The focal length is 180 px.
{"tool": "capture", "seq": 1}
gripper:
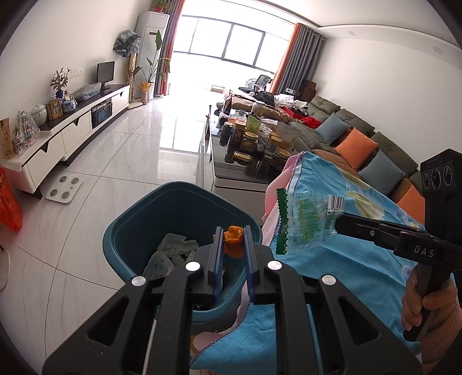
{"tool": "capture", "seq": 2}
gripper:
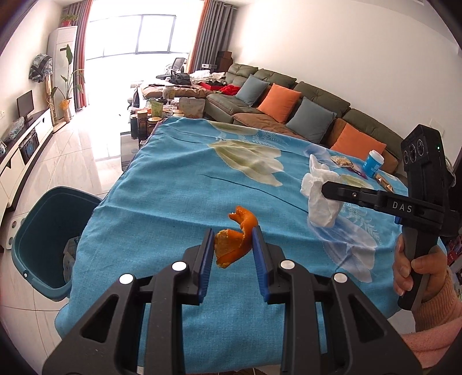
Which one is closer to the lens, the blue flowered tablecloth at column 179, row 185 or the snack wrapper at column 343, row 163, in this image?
the blue flowered tablecloth

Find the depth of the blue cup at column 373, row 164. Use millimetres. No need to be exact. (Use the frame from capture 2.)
415 mm

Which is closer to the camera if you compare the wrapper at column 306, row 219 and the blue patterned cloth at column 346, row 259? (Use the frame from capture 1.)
the wrapper

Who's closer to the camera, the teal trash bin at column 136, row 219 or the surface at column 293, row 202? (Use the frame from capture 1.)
the surface at column 293, row 202

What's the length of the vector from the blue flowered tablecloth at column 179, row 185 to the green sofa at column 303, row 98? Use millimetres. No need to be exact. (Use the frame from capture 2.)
1774 mm

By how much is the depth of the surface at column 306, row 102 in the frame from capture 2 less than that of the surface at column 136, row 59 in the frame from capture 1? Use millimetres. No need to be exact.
467 mm

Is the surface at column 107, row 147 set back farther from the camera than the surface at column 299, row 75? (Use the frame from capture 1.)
no

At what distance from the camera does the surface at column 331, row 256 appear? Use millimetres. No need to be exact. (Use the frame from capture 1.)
187 mm

